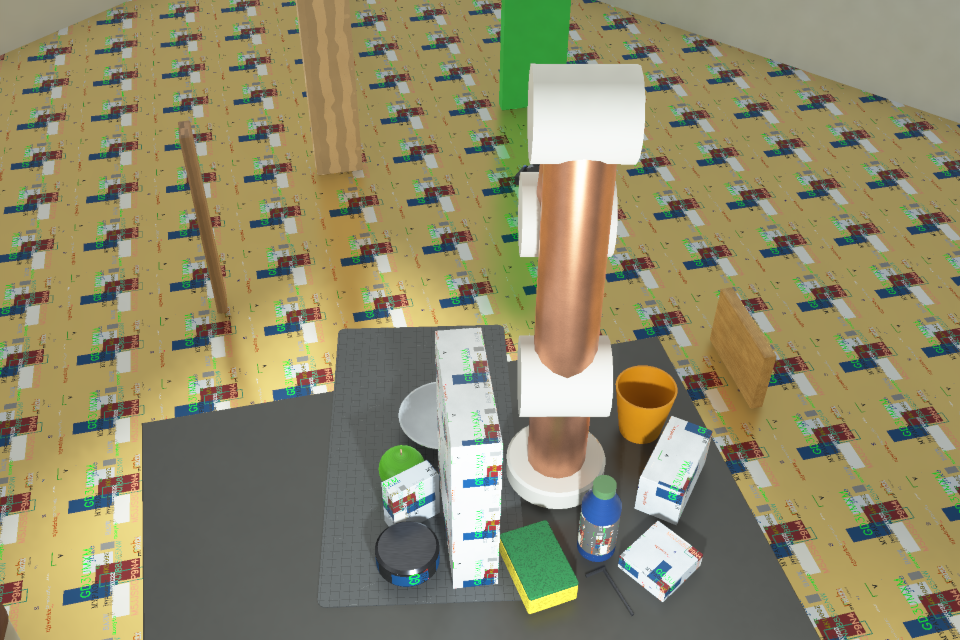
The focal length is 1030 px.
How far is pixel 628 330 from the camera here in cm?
310.6

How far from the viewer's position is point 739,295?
322.8 centimetres

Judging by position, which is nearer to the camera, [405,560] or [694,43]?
[405,560]

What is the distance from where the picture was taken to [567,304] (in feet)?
4.064

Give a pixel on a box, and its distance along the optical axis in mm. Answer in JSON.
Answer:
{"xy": [660, 560], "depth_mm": 1355}

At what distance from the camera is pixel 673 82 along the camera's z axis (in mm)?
4194

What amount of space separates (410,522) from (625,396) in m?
0.387

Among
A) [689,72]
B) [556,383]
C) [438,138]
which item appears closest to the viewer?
[556,383]

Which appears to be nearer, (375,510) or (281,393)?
(375,510)

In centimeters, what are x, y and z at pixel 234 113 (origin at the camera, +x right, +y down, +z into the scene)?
(-95.0, -79.9, 398.8)

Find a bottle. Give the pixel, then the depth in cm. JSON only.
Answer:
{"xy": [599, 520], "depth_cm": 132.3}

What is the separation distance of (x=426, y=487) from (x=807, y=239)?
2.415m

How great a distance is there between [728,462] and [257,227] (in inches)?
67.97

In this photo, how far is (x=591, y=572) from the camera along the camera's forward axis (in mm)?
1368

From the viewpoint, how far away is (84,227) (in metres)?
3.452

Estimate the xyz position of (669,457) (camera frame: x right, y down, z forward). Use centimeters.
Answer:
(26.2, 19.0, 142.7)

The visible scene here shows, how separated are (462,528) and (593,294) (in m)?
0.328

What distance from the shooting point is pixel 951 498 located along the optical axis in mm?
2652

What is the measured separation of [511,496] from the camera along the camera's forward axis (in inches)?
57.55
